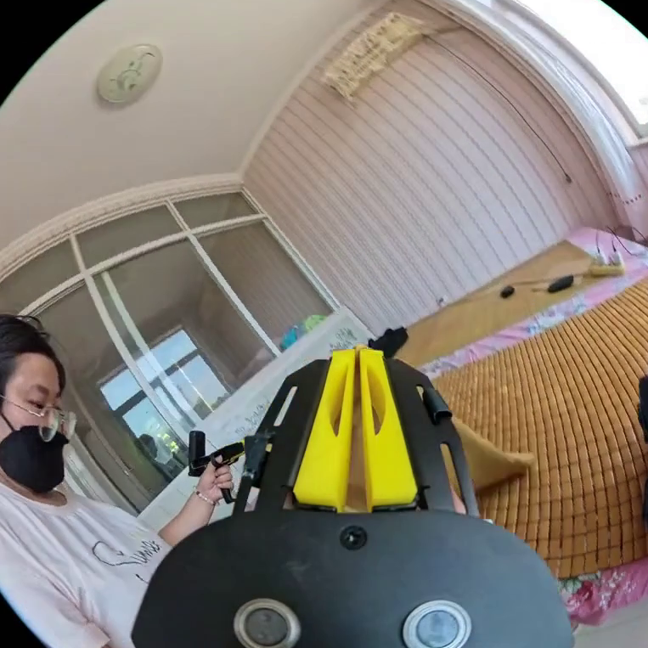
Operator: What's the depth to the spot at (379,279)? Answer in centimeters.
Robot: Approximately 207 centimeters.
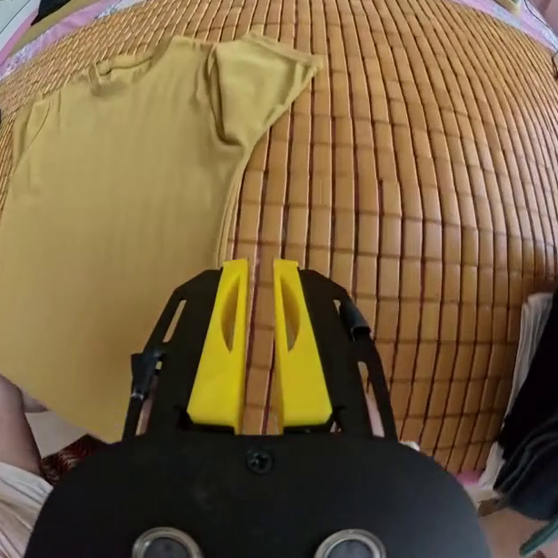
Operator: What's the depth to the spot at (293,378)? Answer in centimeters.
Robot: Approximately 7 centimeters.
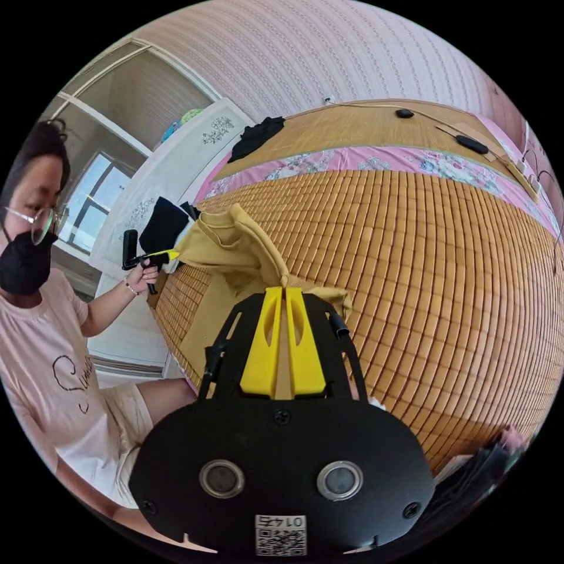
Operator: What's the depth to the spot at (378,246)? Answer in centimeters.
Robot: Approximately 29 centimeters.
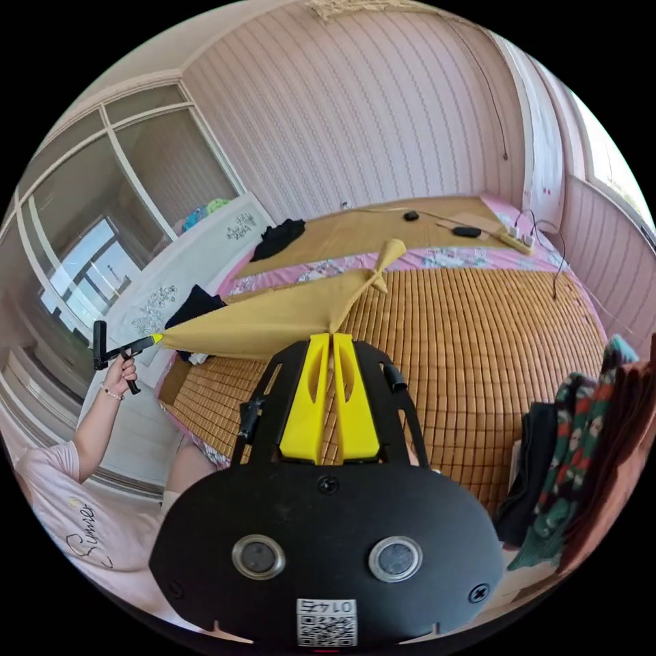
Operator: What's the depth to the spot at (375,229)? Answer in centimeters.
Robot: Approximately 100 centimeters.
